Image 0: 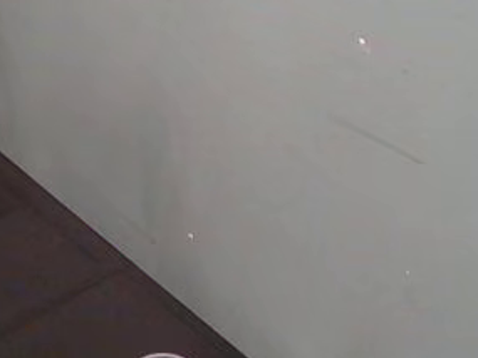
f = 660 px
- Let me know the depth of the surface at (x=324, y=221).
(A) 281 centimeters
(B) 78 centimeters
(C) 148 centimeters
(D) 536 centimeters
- (B)
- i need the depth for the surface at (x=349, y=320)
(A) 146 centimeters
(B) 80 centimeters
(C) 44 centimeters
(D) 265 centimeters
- (B)
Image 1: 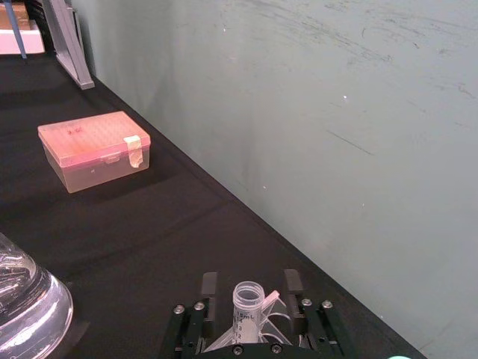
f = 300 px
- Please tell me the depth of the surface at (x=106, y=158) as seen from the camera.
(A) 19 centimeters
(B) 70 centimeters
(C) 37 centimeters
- (C)
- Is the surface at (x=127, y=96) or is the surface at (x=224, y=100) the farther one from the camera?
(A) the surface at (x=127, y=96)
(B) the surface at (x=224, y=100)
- (A)
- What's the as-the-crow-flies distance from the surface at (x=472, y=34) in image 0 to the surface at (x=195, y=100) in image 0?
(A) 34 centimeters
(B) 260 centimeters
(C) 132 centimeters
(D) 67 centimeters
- (A)
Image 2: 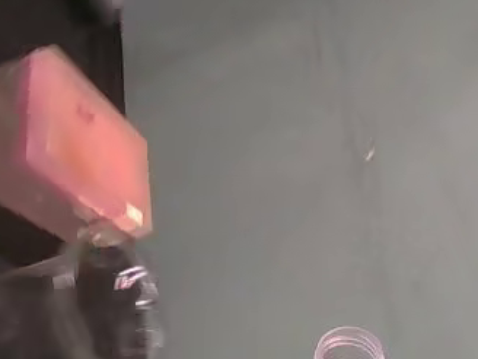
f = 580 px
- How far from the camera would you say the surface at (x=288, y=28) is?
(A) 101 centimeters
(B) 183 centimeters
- (A)
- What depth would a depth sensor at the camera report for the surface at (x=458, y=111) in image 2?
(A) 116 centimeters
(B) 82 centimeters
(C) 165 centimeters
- (B)
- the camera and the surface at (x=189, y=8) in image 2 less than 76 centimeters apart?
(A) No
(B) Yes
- (A)
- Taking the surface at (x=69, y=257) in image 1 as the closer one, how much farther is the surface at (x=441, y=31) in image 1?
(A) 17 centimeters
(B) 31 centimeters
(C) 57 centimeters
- (A)
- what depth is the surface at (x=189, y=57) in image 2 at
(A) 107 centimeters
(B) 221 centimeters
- (A)
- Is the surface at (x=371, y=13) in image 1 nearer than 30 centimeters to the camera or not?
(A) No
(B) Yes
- (A)
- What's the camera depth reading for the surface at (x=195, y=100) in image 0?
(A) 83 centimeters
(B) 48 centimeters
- (A)
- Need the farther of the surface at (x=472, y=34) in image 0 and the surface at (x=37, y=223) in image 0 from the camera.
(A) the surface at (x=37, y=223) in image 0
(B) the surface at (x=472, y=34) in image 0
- (B)
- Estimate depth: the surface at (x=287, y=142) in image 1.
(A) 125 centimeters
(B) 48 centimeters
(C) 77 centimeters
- (C)
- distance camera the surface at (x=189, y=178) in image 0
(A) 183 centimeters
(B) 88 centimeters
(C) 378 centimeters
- (B)
